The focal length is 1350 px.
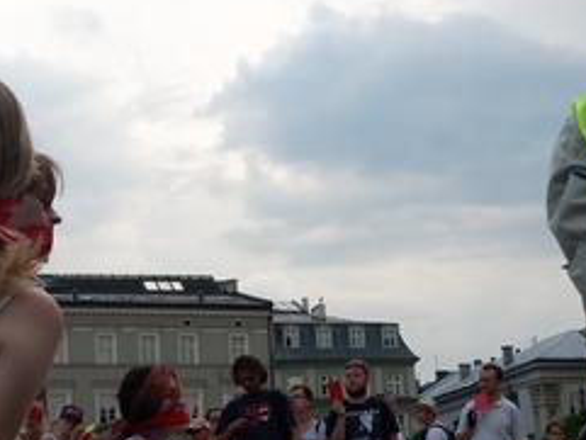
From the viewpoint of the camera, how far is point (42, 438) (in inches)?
518

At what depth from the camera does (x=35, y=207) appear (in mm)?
3430

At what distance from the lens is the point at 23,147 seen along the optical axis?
9.66 feet

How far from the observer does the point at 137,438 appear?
18.2 ft

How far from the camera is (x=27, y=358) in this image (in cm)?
274

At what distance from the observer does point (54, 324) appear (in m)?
2.83

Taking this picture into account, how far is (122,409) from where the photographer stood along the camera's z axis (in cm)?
547
